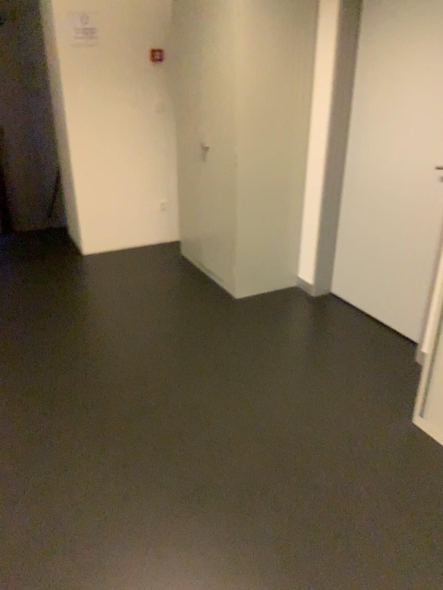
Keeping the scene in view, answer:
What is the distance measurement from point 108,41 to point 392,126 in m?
2.17

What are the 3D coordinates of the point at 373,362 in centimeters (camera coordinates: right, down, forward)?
(83, 40, 268)

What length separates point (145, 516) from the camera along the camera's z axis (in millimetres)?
1749

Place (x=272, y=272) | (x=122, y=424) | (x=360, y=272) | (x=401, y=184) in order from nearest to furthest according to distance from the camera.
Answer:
(x=122, y=424), (x=401, y=184), (x=360, y=272), (x=272, y=272)

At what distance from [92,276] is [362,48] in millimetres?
2352

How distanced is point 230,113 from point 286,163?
0.47m

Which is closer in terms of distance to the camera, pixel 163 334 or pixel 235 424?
pixel 235 424

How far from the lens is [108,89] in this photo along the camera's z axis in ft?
12.3

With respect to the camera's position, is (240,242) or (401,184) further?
(240,242)

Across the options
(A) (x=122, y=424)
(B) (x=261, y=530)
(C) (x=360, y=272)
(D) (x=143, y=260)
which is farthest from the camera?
(D) (x=143, y=260)

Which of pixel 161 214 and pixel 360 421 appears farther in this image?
pixel 161 214

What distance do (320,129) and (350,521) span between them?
7.50 ft

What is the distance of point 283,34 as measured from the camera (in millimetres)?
2816

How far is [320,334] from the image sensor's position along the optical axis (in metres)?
2.95

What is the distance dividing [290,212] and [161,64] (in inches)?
64.4

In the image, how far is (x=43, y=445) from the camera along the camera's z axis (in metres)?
2.07

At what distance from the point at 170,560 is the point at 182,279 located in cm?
231

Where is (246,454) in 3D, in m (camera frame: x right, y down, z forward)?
(0.11, 0.68, 2.04)

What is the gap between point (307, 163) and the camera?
3.24 metres

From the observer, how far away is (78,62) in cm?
359

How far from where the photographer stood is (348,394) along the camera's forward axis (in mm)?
2416

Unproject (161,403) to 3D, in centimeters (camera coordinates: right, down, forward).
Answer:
(-28, 54, 234)

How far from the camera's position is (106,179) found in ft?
13.2
